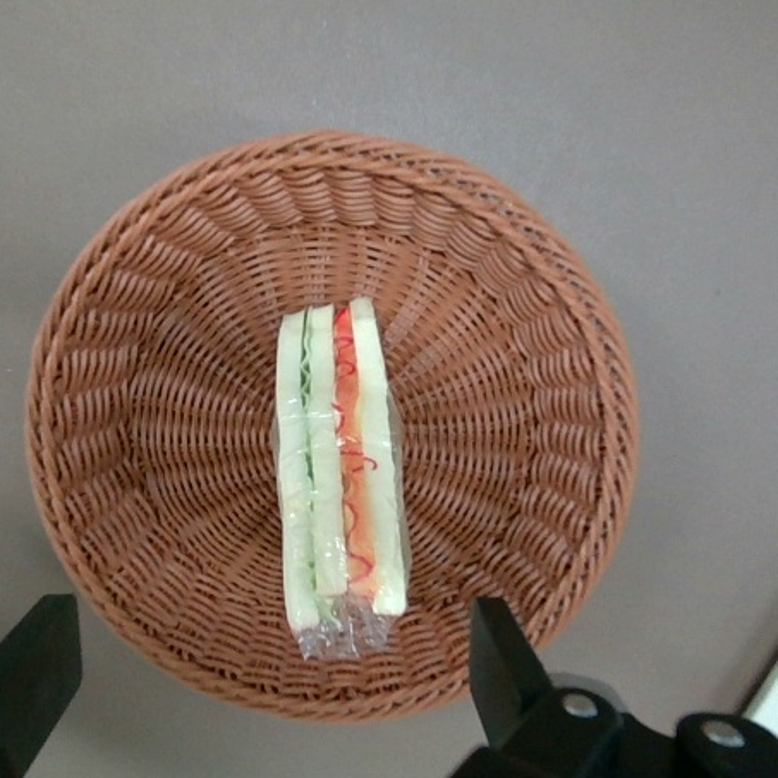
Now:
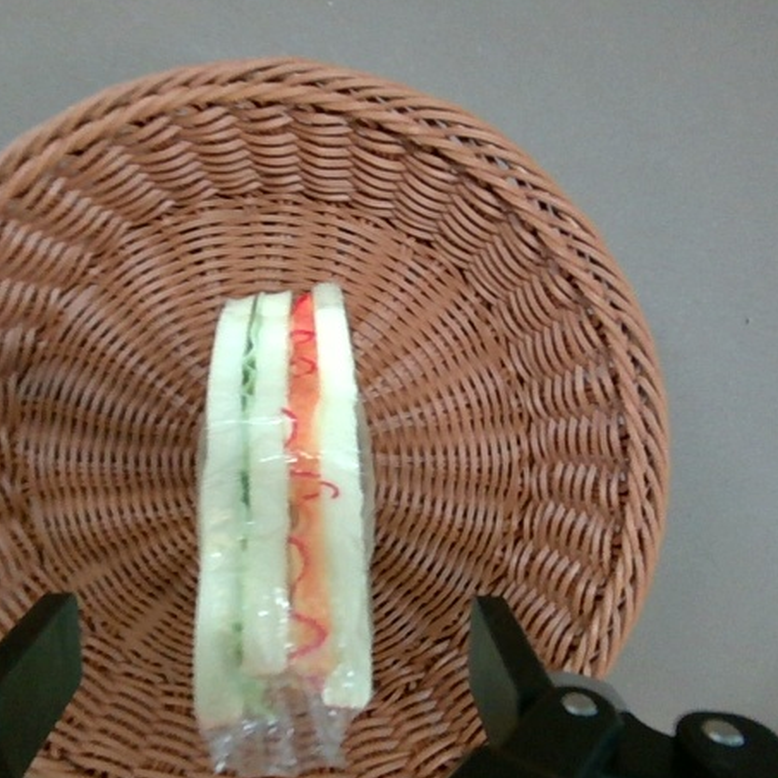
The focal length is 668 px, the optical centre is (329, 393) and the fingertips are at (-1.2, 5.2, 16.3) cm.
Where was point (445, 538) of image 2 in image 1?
[468, 486]
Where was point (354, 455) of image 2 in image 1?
[387, 437]
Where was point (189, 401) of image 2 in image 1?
[260, 392]
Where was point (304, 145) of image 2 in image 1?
[335, 190]
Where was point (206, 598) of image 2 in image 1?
[288, 545]
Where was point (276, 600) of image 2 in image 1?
[336, 545]
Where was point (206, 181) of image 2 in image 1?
[260, 220]
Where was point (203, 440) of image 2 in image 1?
[276, 430]
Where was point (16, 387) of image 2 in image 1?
[127, 389]
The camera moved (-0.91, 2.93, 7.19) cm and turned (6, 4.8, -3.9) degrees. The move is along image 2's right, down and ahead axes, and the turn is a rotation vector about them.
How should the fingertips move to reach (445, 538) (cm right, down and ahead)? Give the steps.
Same point in image 1: (468, 486)
Lens distortion: small
With the camera's turn undone = (468, 486) rotated by (-6, -4.8, 3.9) degrees = (404, 564)
Parallax in x = 404 - 445 = -41 px
Pixels from centre = 404 - 329 = 75 px
Depth = (focal length · move right - pixels from centre · move ahead) / parallax = (668 · (-0.91) - 75 · 7.19) / (-41) = (-607.88 - 539.25) / (-41) = -1147.13 / (-41) = 28.0 cm
Right of the camera = (x - centre x) · depth / focal length = (445 - 329) · 28.0 / 668 = 4.9 cm
Down from the camera = (y - centre y) · depth / focal length = (538 - 393) · 28.0 / 668 = 6.1 cm
Offset = (right, down, depth) - fingertips = (4.9, 6.1, 28.0) - (-1.2, 5.2, 16.3) = (6.1, 0.9, 11.7) cm
If I closed now, would that point be between the fingertips? no
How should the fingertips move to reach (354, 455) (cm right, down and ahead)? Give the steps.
Same point in image 1: (387, 437)
Lens distortion: small
With the camera's turn undone = (387, 437) rotated by (-6, -4.8, 3.9) degrees = (326, 510)
Parallax in y = 510 - 455 = 55 px
Pixels from centre = 510 - 393 = 117 px
Depth = (focal length · move down - pixels from centre · move ahead) / parallax = (668 · 2.93 - 117 · 7.19) / 55 = (1957.24 - 841.23) / 55 = 1116.01 / 55 = 20.3 cm
Right of the camera = (x - centre x) · depth / focal length = (354 - 329) · 20.3 / 668 = 0.8 cm
Down from the camera = (y - centre y) · depth / focal length = (455 - 393) · 20.3 / 668 = 1.9 cm
Offset = (right, down, depth) - fingertips = (0.8, 1.9, 20.3) - (-1.2, 5.2, 16.3) = (2.0, -3.3, 4.0) cm
If I closed now, would that point be between the fingertips? no
